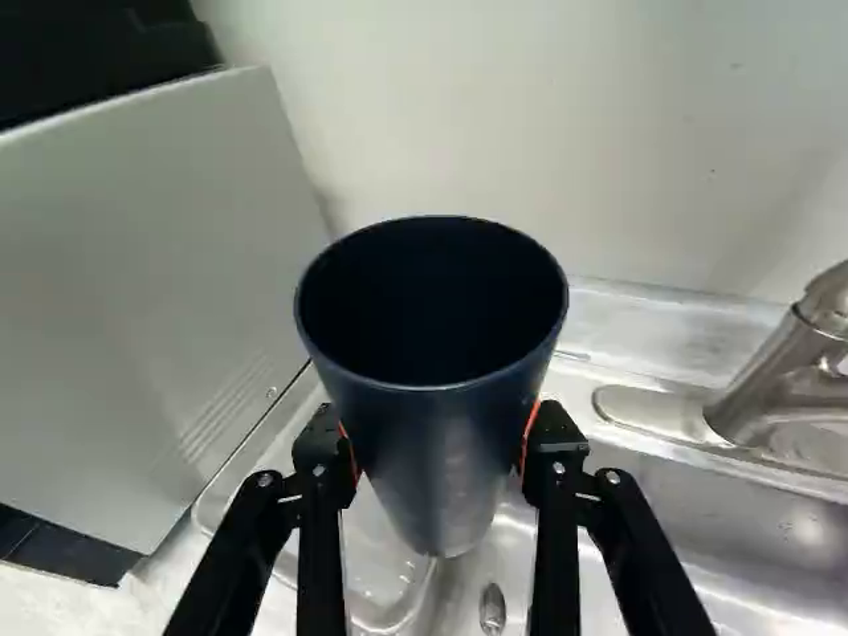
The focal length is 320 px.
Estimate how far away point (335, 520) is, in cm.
10.5
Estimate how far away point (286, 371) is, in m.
0.380
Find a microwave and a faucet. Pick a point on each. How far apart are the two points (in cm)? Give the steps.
Microwave: at (146, 292), depth ≈ 23.0 cm
Faucet: at (779, 378), depth ≈ 25.0 cm
Offset in the image plane ≈ 49.7 cm
Depth offset = 25.0 - 23.0 = 2.0 cm
Distance = √(offset in the image plane² + depth offset²) = √(49.7² + 2.0²) = 49.7 cm
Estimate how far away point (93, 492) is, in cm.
22.0
